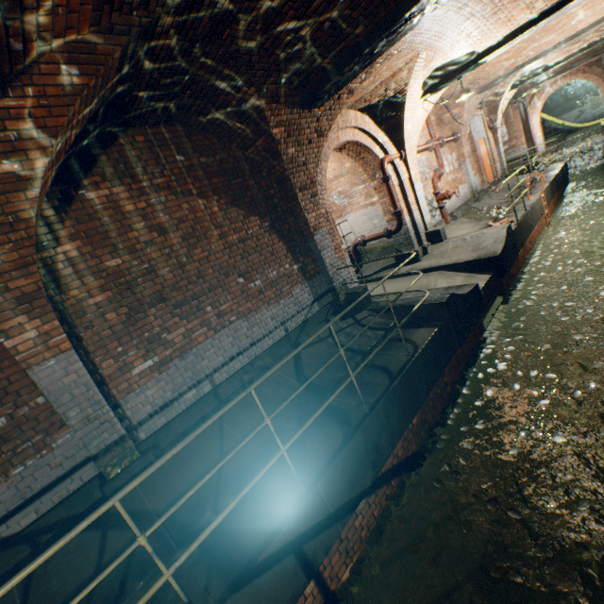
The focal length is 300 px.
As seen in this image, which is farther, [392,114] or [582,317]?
[582,317]

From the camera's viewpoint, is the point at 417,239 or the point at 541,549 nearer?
the point at 541,549

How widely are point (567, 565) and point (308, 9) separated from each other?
9514mm

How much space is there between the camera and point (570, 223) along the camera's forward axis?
618 inches

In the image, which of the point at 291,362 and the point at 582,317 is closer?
the point at 291,362

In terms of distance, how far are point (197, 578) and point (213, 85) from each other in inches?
224

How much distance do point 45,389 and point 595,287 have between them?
18112 millimetres

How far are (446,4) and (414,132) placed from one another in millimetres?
4519

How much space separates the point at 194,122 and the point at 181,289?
274cm

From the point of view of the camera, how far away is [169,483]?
3.81 meters

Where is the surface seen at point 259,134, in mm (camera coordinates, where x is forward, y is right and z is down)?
(5211, -741, -2890)

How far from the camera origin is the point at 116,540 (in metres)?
3.32

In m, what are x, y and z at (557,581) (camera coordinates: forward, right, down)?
(5.25, 4.43, 4.86)

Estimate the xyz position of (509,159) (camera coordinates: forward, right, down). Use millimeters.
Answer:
(23312, 15991, -10964)

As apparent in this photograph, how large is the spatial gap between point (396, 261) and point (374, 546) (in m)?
8.14

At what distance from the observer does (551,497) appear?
6.37 meters

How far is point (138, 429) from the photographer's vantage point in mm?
4176

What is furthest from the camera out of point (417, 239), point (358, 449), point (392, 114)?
point (417, 239)

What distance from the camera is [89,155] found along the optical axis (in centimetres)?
411

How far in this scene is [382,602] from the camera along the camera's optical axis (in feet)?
12.3

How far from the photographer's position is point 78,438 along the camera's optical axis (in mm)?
3607

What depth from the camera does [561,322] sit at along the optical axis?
11031mm

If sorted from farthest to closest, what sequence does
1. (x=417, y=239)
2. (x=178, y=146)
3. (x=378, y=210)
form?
(x=378, y=210) > (x=417, y=239) > (x=178, y=146)
